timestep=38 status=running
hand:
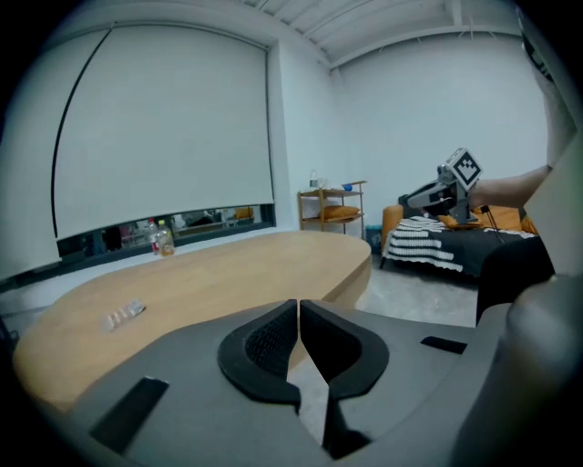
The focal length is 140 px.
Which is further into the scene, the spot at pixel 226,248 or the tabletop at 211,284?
The spot at pixel 226,248.
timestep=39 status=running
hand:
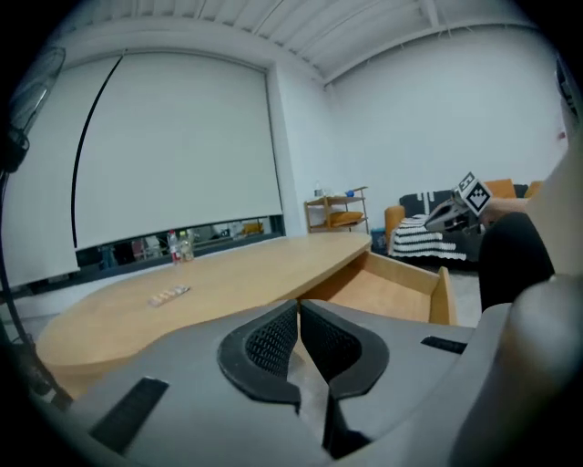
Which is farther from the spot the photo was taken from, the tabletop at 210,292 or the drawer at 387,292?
The drawer.
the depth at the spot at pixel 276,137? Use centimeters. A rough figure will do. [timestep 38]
107 cm.
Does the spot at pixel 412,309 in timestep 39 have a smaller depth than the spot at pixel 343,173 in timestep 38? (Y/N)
Y.
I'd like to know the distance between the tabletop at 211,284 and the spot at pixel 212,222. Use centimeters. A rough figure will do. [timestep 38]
93 cm.
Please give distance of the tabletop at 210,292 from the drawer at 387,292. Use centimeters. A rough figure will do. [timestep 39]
42 cm.
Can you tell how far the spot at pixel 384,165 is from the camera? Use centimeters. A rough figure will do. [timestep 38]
135 cm.
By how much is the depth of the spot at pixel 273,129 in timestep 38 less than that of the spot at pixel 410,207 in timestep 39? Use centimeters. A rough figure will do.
17 cm.
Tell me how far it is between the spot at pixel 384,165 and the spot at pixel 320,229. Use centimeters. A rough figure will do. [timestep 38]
109 cm.
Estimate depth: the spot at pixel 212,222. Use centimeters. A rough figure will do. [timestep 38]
101 cm.
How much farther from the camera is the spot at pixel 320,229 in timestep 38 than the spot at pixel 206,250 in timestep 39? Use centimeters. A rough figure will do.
36 cm.
